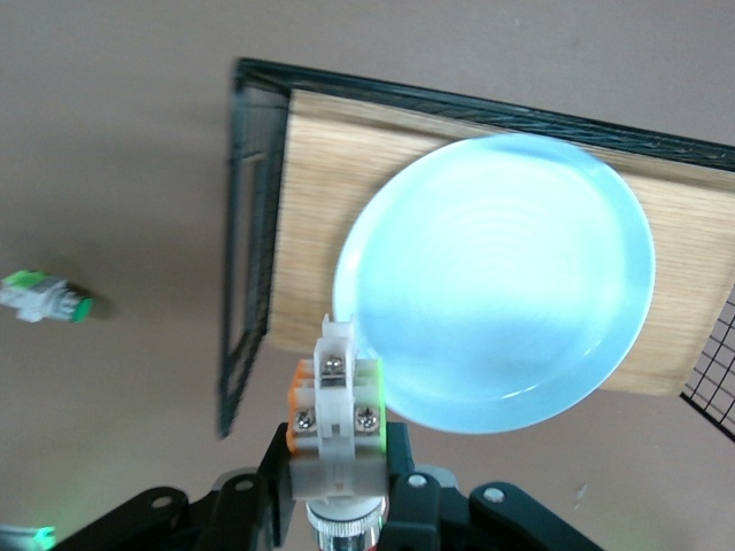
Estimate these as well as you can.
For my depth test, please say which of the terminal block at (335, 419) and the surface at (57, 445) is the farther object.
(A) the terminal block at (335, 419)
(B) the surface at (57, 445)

(B) the surface at (57, 445)

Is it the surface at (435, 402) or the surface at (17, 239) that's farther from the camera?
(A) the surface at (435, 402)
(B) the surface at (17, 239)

(B) the surface at (17, 239)

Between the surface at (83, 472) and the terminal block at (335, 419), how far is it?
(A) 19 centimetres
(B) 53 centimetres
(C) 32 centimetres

(B) 53 centimetres

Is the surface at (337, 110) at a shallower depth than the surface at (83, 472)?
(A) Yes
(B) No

(A) Yes

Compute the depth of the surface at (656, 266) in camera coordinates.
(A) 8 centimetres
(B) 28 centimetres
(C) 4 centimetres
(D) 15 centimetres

(B) 28 centimetres

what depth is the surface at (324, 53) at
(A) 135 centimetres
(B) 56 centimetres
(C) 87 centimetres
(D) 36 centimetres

(D) 36 centimetres

